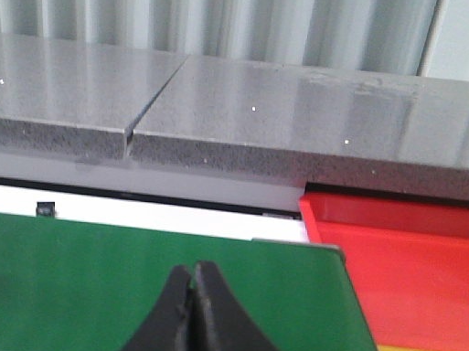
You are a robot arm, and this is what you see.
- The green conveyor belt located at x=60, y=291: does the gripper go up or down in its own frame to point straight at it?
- Go down.
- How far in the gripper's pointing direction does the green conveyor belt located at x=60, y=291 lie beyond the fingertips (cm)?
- Approximately 16.1 cm.
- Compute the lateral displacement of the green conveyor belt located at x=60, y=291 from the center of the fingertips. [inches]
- That's 3.6 in left.
